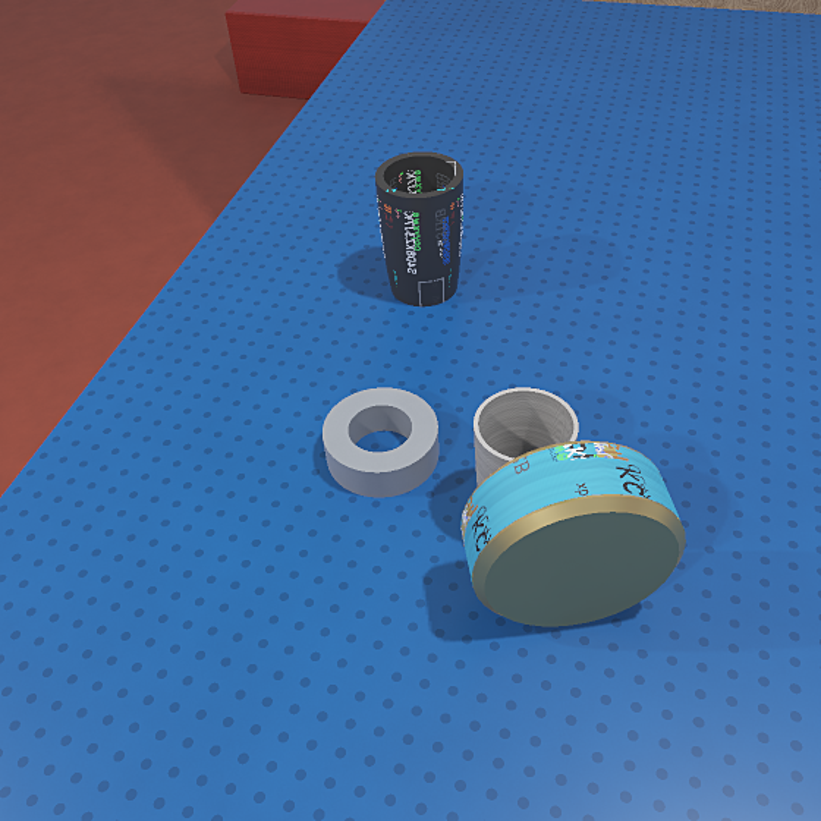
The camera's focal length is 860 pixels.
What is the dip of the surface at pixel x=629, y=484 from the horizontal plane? 24 deg
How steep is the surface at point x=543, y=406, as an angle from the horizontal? 88 deg
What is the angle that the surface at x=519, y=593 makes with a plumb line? 0 deg
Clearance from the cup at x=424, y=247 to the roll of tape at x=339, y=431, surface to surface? 8.8 cm
